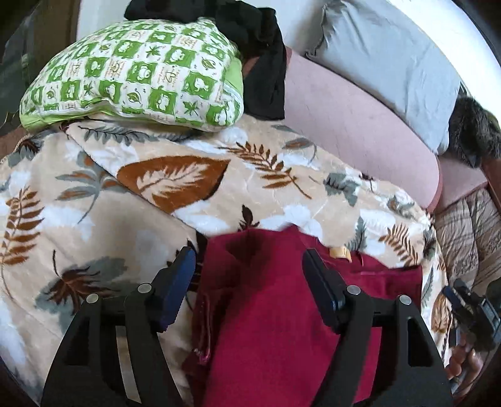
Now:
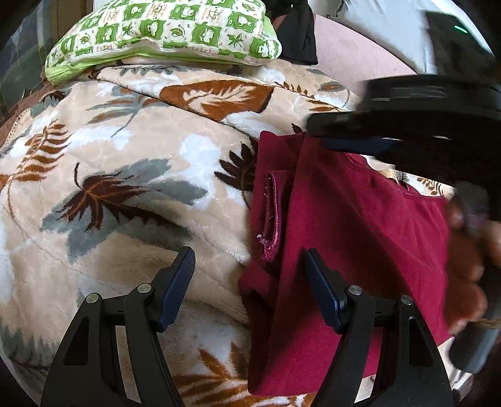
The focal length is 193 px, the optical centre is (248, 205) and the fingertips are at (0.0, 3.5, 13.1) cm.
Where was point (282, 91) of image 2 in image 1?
[238, 166]
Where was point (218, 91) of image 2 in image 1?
[172, 170]
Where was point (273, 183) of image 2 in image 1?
[206, 304]
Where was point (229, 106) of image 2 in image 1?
[178, 197]
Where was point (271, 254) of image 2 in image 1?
[203, 362]
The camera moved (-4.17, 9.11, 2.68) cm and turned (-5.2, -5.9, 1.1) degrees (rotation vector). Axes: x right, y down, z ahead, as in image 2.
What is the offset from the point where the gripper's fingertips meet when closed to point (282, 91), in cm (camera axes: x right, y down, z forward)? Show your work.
Same point in image 1: (238, 166)
Lens distortion: too large to triangulate
Depth ≈ 25.6 cm
Right of the camera ≈ 5.3 cm
Down from the camera ≈ -17.3 cm
From the fingertips = (right, down, depth) − fingertips = (5.3, -17.3, 25.6) − (0.0, 3.5, 13.1) = (5.3, -20.8, 12.5) cm
Between the fingers? no
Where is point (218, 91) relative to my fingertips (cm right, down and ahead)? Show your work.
Same point in image 1: (172, 170)
Lens distortion: too large to triangulate
Depth ≈ 24.0 cm
Right of the camera ≈ -4.3 cm
Down from the camera ≈ -16.2 cm
From the fingertips = (right, down, depth) − fingertips = (-4.3, -16.2, 24.0) − (0.0, 3.5, 13.1) = (-4.3, -19.7, 10.9) cm
Between the fingers? no
